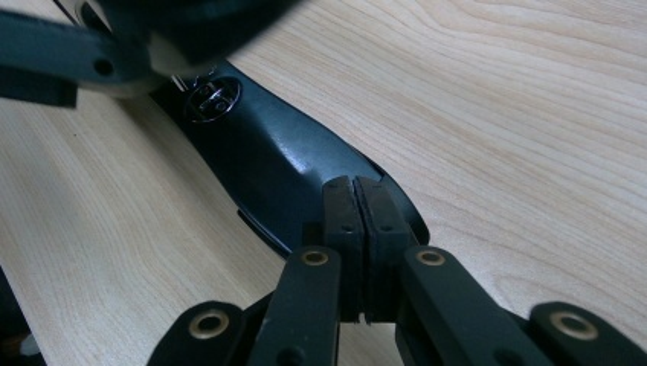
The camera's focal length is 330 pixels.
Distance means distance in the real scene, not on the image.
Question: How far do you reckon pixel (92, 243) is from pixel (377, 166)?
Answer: Roughly 5.1 inches

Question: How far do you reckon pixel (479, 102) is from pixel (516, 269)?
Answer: Roughly 2.8 inches

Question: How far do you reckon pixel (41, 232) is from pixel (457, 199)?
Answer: Roughly 7.2 inches

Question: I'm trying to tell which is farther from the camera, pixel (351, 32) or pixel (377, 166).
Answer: Pixel (351, 32)

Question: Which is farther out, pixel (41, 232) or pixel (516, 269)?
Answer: Pixel (41, 232)

